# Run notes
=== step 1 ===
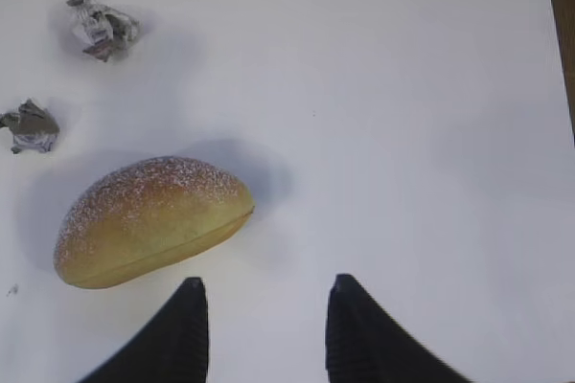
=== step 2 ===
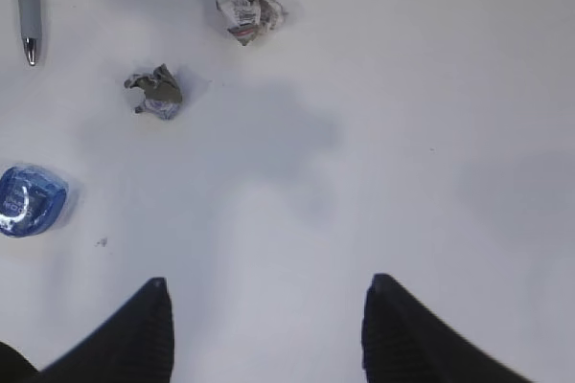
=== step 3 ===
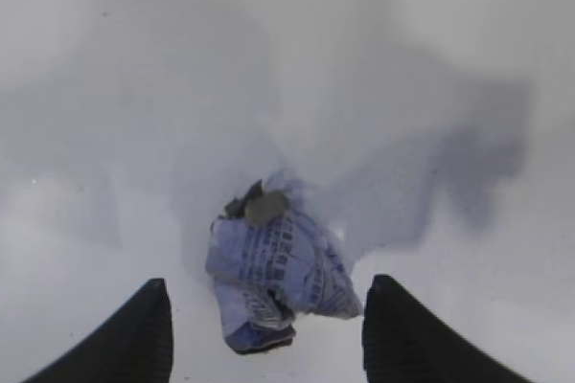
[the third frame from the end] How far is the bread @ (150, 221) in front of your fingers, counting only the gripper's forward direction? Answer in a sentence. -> The axial distance from the jaws to the bread @ (150, 221) is 0.123 m.
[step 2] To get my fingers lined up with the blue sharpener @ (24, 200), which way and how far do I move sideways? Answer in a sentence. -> To be in line with the blue sharpener @ (24, 200), the fingertips should slide 0.143 m left.
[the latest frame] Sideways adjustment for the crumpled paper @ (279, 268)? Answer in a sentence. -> To be in line with the crumpled paper @ (279, 268), the fingertips should slide 0.004 m right.
